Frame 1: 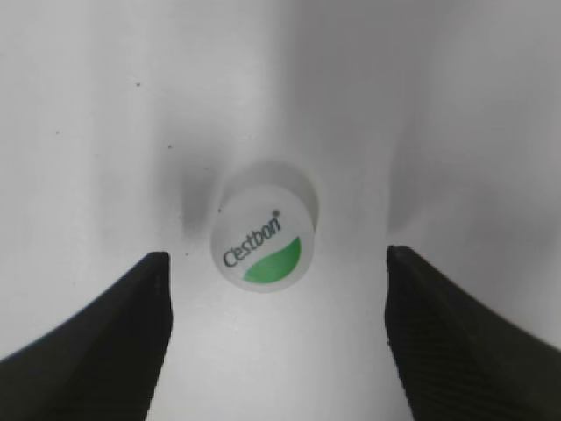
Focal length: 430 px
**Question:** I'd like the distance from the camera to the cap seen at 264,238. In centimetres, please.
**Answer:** 12

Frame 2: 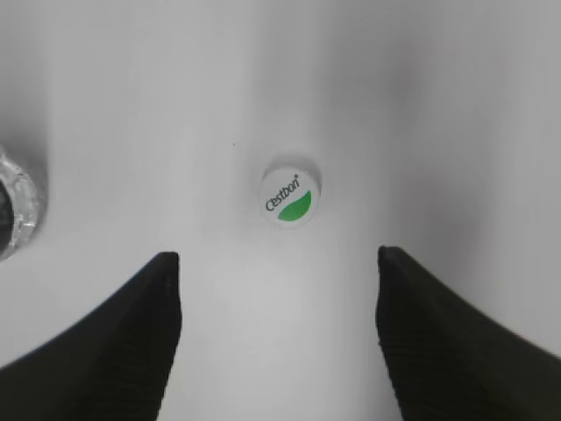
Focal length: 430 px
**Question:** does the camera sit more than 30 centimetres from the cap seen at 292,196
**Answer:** no

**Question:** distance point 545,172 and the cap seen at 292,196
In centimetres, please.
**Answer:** 12

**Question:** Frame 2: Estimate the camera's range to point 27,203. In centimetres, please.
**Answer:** 22

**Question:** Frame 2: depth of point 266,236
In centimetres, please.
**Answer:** 23

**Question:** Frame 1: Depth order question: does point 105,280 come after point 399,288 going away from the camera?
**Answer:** yes

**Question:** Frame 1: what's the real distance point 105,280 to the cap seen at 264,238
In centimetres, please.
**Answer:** 6

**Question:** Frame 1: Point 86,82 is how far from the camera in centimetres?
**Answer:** 12

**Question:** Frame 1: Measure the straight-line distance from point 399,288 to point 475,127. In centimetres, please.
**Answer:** 5

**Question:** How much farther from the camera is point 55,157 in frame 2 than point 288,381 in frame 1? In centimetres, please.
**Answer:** 7

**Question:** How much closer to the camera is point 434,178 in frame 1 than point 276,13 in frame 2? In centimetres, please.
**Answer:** 8

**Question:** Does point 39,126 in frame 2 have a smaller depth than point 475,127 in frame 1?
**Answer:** no

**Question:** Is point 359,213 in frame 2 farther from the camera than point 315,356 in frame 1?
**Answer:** yes

